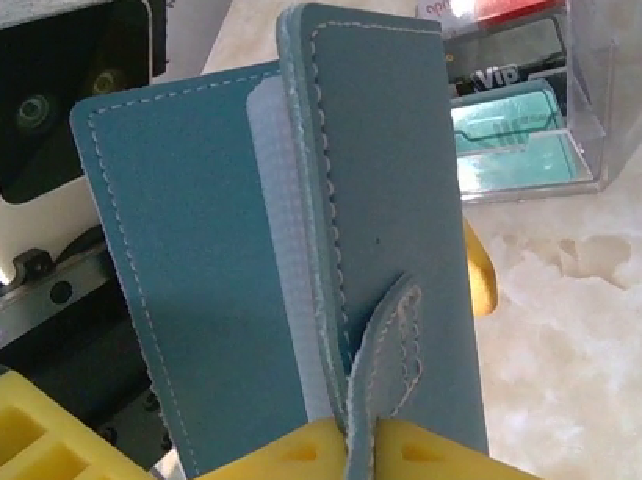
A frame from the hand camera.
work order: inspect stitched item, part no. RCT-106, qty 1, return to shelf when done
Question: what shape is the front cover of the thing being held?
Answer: a rectangle with rounded corners

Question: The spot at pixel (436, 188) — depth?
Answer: 12.5 centimetres

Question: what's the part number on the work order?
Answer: RCT-106

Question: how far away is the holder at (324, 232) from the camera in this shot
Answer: 9.2 centimetres

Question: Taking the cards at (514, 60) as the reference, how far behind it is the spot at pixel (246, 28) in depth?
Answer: 33.2 centimetres

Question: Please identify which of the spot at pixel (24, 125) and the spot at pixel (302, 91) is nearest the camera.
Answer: The spot at pixel (302, 91)

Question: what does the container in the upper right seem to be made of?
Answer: it looks like it's made of clear plastic.

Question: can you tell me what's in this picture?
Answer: a yellow gripper is holding a partly open blue-green stitched wallet or card holder above a pale marbled surface, with a clear plastic box of items behind it.

